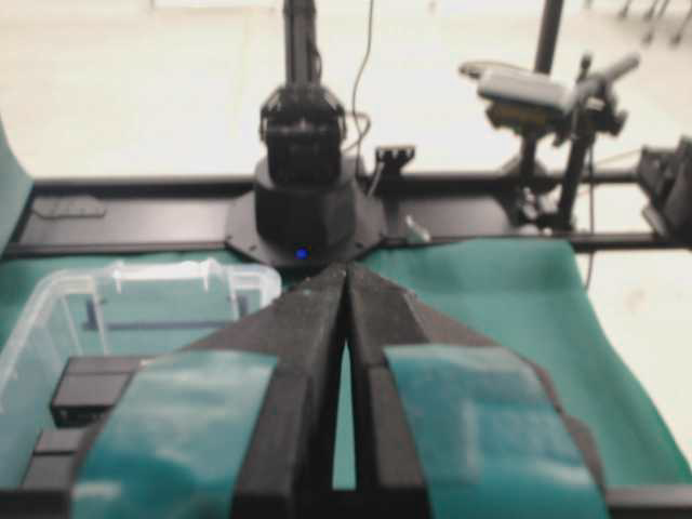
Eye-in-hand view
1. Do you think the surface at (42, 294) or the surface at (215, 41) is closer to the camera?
the surface at (42, 294)
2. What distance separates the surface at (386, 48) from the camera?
roughly 3.06 metres
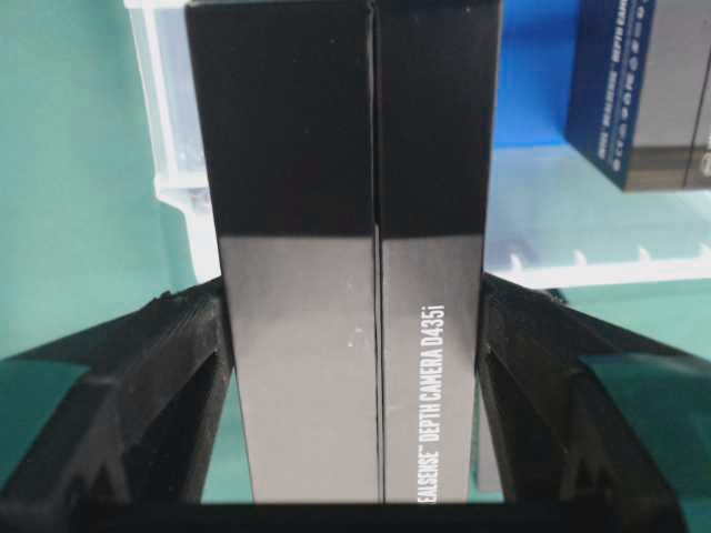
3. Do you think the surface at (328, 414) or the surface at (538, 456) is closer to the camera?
the surface at (538, 456)
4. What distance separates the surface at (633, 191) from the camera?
roughly 0.36 metres
